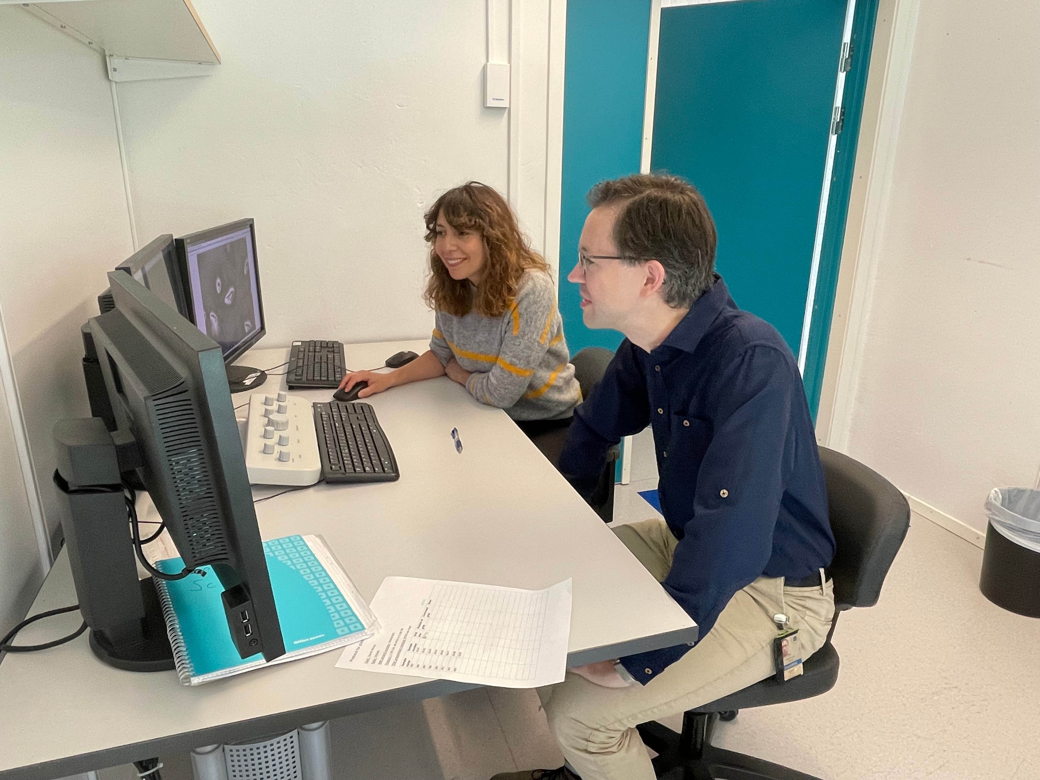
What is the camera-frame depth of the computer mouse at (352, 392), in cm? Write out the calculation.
Edges: (333, 397), (368, 385)
Physical size across the line of sight: about 9.5 cm
Apparent size = sqrt((368 - 333)^2 + (397 - 385)^2) = 37 px
Focal length: about 720 px
Depth = focal length * physical size / apparent size = 720 * 9.5 / 37 = 184.9 cm
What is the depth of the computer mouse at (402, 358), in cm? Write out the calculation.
Edges: (387, 367), (413, 351)
Physical size across the line of sight: about 9.2 cm
Apparent size = sqrt((413 - 387)^2 + (367 - 351)^2) = 31 px
Depth = focal length * physical size / apparent size = 720 * 9.2 / 31 = 213.7 cm
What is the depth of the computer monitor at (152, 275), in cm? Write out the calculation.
Edges: (117, 266), (188, 316)
Physical size across the line of sight: about 17.8 cm
Apparent size = sqrt((188 - 117)^2 + (316 - 266)^2) = 87 px
Depth = focal length * physical size / apparent size = 720 * 17.8 / 87 = 147.3 cm
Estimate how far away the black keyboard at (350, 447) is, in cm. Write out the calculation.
Edges: (318, 450), (392, 451)
Physical size across the line of sight: about 15.2 cm
Apparent size = sqrt((392 - 318)^2 + (451 - 450)^2) = 74 px
Depth = focal length * physical size / apparent size = 720 * 15.2 / 74 = 147.9 cm
